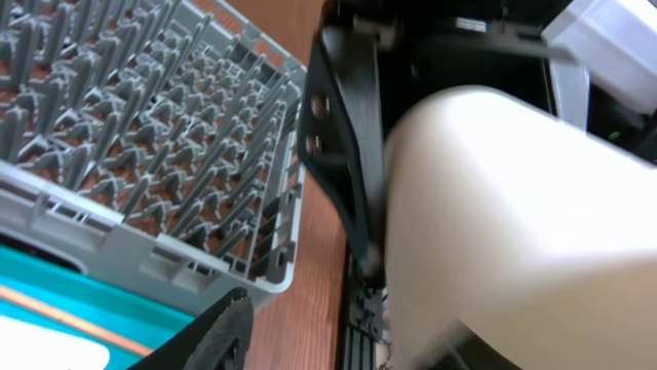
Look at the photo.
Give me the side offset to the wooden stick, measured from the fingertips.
Left 24.7 centimetres
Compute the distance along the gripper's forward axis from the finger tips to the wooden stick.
12.8 centimetres
